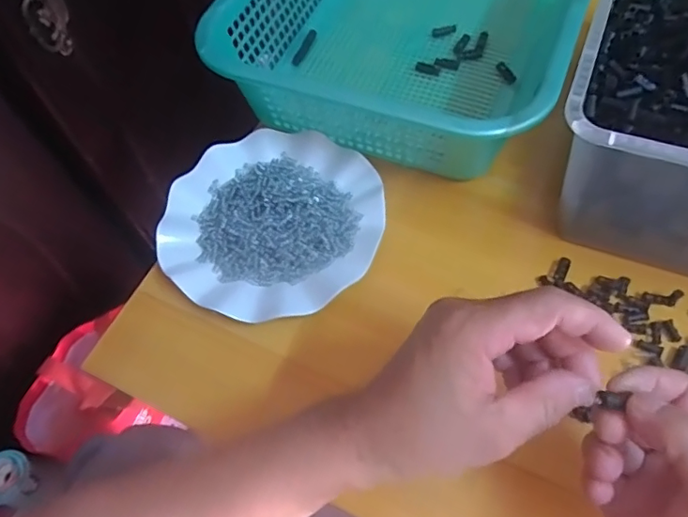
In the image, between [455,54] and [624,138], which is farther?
[455,54]

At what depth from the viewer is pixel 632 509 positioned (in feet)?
0.94

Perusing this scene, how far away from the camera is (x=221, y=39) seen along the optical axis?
0.47 meters

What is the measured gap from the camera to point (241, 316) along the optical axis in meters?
0.40

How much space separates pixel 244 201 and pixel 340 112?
0.11 m

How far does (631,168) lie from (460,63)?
0.20 metres

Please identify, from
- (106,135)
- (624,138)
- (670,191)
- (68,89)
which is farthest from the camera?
(106,135)

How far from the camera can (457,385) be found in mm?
250

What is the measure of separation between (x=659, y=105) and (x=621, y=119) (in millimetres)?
26

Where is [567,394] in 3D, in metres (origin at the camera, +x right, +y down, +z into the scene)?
(0.109, 0.066, 0.262)

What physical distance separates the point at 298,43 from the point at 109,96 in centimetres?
28.3

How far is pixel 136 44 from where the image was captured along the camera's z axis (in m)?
0.69

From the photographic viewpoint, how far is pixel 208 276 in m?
0.43

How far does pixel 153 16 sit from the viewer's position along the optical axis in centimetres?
70.2

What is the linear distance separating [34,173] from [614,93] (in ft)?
2.21

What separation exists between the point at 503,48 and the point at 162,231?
378mm

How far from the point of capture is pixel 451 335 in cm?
25.3

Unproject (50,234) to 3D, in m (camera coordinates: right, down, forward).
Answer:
(-0.417, -0.034, 0.752)

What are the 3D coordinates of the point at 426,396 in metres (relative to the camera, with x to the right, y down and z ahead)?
(0.039, 0.065, 0.255)

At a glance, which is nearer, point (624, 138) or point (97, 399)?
point (624, 138)

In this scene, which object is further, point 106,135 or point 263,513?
point 106,135

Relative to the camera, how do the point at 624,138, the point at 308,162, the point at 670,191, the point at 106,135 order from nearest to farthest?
the point at 624,138 < the point at 670,191 < the point at 308,162 < the point at 106,135

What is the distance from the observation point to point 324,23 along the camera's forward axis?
58.3 centimetres
